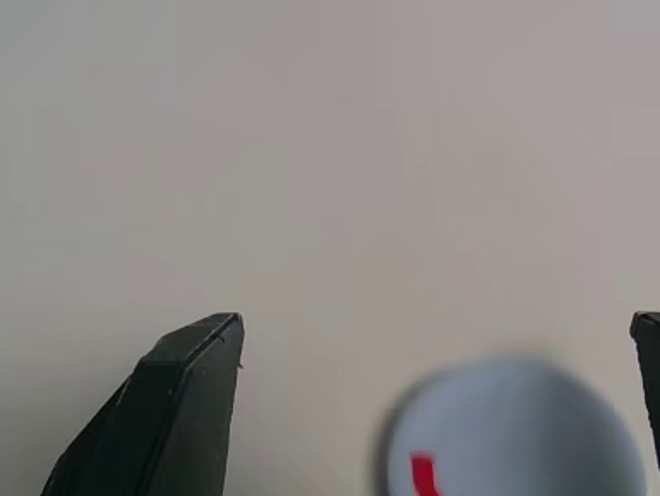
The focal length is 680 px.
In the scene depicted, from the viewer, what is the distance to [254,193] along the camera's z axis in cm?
18.6

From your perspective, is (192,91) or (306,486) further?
(192,91)

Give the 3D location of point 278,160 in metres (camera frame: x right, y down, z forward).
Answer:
(-0.014, -0.024, 0.193)

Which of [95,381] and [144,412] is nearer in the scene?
[144,412]

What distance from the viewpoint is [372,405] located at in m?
0.15

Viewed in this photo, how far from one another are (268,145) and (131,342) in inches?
2.71

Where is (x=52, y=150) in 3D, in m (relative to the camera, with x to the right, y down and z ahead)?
(-0.082, -0.029, 0.209)

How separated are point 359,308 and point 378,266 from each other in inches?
0.49

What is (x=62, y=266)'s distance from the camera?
6.98 inches

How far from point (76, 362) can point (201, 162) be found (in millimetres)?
66

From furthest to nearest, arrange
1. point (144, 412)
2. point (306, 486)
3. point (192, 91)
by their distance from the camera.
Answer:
point (192, 91) > point (306, 486) > point (144, 412)

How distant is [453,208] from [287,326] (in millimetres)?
54

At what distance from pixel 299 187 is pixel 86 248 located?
5.7 centimetres

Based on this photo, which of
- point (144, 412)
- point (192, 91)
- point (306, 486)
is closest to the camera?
point (144, 412)

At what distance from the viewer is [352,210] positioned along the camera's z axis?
0.18m

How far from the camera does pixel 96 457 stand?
0.264 feet

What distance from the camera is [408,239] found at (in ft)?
0.57

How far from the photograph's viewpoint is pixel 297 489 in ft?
0.47

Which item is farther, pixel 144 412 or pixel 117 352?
pixel 117 352

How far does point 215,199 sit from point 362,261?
0.04 m

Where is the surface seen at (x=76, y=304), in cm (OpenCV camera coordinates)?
(-6.2, 1.4, 17.0)

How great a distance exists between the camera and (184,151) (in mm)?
200

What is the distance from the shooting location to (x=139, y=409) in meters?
0.09
